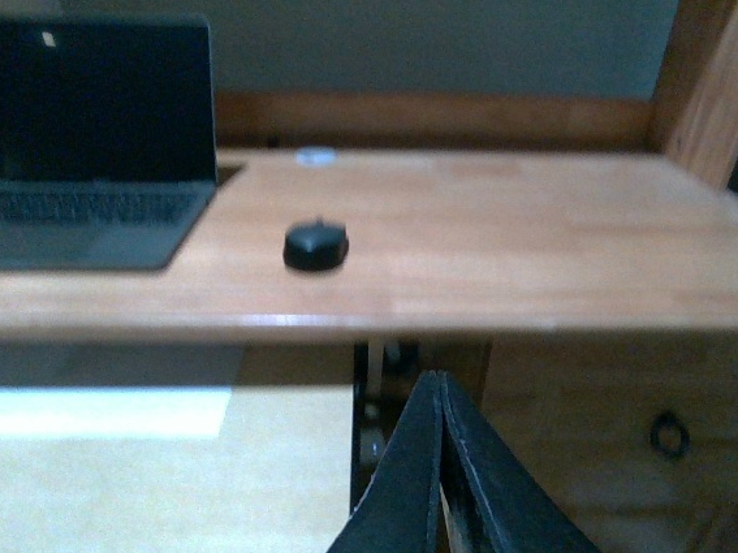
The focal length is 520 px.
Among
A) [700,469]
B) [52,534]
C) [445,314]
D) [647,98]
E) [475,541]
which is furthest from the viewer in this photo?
[647,98]

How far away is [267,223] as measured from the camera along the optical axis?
0.592 m

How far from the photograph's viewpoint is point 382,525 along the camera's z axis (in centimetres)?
6.2

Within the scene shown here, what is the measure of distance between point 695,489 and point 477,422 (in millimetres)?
644

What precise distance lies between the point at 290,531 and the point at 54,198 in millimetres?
508

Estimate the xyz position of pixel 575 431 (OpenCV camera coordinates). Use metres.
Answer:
(0.210, 0.157, 0.521)

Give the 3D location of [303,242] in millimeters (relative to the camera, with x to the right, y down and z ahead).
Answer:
(-61, -32, 490)

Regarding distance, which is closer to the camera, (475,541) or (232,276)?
(475,541)

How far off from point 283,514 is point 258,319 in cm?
15.3

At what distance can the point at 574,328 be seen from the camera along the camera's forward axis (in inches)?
17.11

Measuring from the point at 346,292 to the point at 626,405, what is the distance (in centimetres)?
29.6

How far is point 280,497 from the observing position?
366mm

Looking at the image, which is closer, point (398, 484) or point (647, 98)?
point (398, 484)

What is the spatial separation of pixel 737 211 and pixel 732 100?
152 mm

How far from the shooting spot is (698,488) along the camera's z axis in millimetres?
574

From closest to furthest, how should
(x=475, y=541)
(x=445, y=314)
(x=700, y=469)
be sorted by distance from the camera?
(x=475, y=541)
(x=445, y=314)
(x=700, y=469)

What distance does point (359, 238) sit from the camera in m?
0.561

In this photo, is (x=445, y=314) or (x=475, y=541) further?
(x=445, y=314)

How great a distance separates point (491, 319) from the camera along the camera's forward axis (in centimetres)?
43.6

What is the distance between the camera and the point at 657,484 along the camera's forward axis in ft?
1.868

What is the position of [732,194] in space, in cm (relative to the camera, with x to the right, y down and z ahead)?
(47.8, -10.8, 66.4)

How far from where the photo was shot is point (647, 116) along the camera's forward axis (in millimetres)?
835

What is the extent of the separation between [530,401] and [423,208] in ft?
0.832
